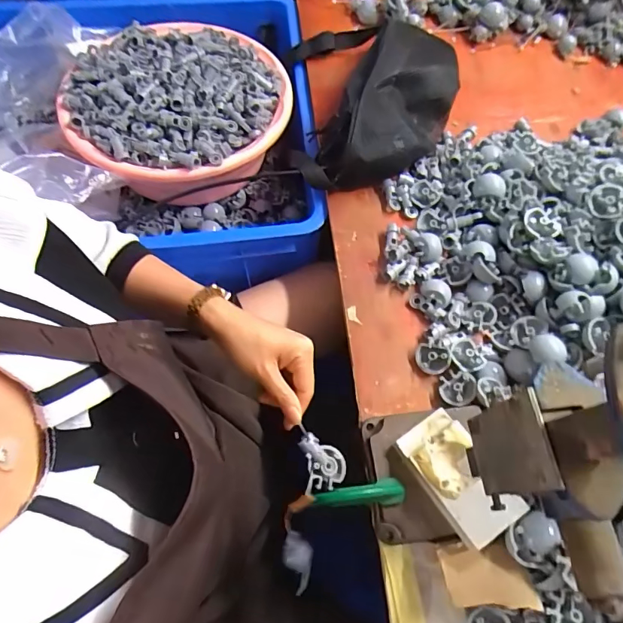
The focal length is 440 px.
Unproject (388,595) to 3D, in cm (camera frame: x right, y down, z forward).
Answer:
(6.9, 25.4, 39.5)

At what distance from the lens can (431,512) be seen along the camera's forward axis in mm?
395

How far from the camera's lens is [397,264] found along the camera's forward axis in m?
0.532

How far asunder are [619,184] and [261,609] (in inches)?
24.03

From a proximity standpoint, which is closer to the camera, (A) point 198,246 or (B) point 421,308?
(B) point 421,308

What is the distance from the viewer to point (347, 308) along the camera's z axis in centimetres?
52.1

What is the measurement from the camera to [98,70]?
696 millimetres

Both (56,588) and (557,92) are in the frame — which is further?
(557,92)

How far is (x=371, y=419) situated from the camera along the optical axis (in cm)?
45.9

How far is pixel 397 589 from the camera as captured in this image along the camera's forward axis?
0.395 meters

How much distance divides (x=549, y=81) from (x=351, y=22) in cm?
37.4

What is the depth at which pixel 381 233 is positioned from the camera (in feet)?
1.881

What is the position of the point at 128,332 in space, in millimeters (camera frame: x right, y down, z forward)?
(-135, 16, 325)

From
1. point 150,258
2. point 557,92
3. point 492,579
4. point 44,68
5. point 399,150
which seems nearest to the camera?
point 492,579

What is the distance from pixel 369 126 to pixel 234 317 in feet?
1.040

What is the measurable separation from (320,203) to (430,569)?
1.446 feet

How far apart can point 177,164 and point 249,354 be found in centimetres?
34.1

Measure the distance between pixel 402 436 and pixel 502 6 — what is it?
2.409 ft

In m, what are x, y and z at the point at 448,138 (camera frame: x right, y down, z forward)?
(0.196, -0.247, 0.631)

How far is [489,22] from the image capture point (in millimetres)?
744

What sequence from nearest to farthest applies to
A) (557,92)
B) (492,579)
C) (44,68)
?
1. (492,579)
2. (557,92)
3. (44,68)

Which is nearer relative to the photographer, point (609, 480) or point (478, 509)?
point (609, 480)

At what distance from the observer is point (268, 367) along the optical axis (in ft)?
1.340
